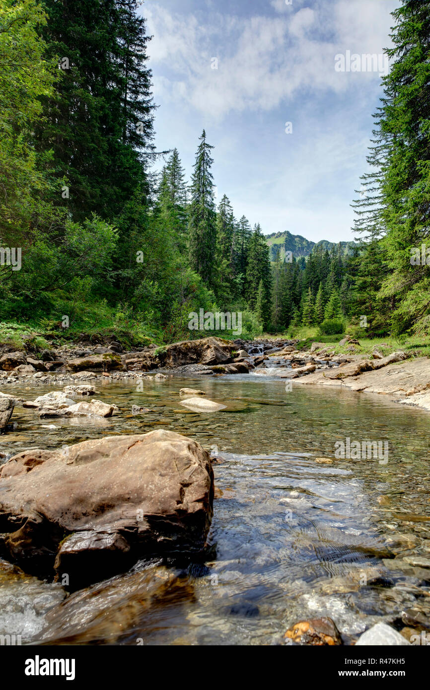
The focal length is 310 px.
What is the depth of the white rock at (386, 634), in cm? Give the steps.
Edges: (355, 642), (410, 642)
Real size ≈ 30.8 cm
Size in the image = 410 − 355 = 55 px
Depth = focal length × real size ÷ size in the image = 310 × 30.8 ÷ 55 = 173.6 cm
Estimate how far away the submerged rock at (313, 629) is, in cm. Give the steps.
Edges: (284, 634), (340, 634)
Real size ≈ 32.0 cm
Size in the image = 340 − 284 = 56 px
Depth = focal length × real size ÷ size in the image = 310 × 32.0 ÷ 56 = 177.1 cm
